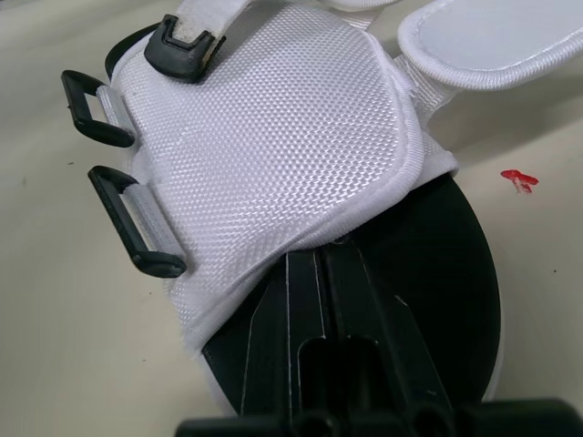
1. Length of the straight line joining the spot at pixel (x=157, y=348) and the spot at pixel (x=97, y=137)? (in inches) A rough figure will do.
3
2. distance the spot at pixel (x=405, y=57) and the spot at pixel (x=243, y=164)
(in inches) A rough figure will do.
2
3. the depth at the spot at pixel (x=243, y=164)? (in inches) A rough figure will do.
4
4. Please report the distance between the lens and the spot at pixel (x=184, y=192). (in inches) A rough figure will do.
4
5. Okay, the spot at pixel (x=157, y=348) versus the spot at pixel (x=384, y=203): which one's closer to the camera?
spot at pixel (x=384, y=203)
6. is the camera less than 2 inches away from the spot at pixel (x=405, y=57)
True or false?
false
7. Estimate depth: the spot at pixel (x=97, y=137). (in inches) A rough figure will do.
4
